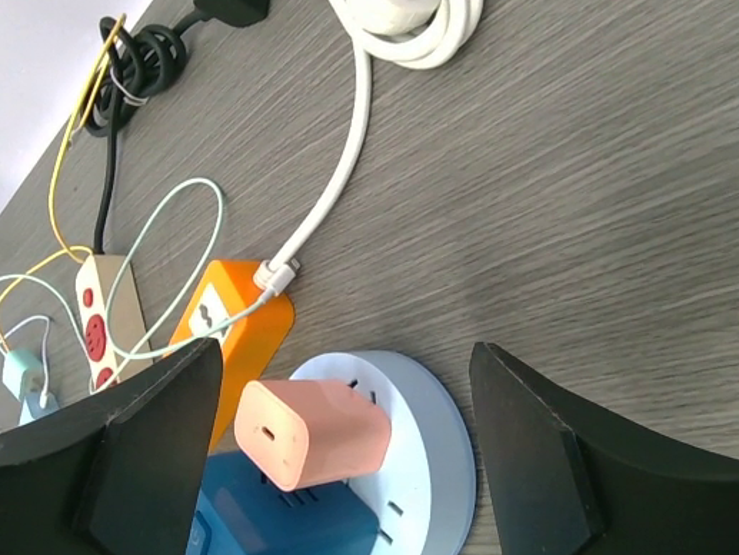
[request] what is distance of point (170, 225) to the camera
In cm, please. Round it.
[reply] 40 centimeters
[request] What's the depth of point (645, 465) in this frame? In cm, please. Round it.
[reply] 7 centimeters
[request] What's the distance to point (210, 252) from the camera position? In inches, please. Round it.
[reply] 14 inches
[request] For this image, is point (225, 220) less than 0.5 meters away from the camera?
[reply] yes
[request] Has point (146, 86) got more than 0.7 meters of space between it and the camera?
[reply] no
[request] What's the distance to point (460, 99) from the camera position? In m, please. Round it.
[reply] 0.23 meters
